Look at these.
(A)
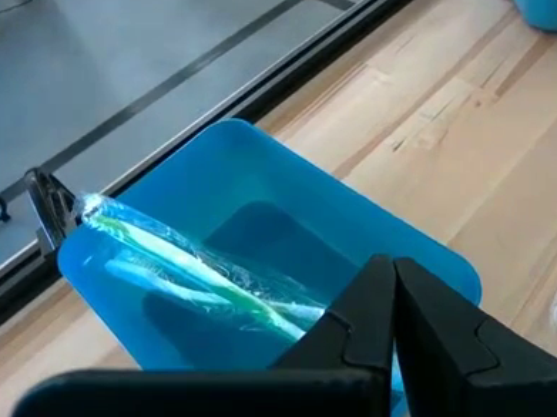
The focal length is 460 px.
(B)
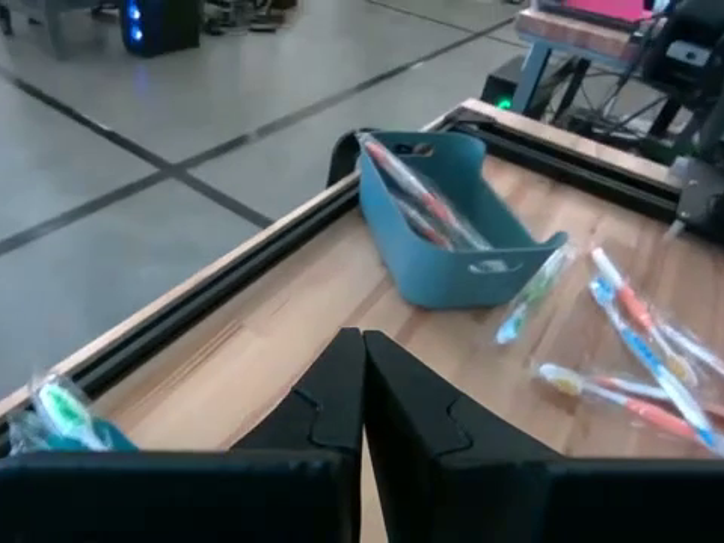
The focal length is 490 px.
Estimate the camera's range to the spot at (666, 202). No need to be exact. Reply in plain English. It's roughly 651 mm from the lens.
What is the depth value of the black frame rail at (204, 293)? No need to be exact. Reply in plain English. About 384 mm.
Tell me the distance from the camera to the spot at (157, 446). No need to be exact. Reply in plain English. That's 301 mm.
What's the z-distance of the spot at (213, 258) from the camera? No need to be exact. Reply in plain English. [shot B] Somewhere near 1722 mm.
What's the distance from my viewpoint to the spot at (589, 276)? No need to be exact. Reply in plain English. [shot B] 527 mm.
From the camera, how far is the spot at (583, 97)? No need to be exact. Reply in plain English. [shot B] Roughly 2952 mm from the viewpoint.
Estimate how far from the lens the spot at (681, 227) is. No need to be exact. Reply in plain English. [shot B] The camera is 619 mm from the spot at (681, 227).
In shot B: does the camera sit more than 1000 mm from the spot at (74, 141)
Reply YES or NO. YES
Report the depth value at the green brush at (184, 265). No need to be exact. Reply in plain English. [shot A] That's 245 mm.
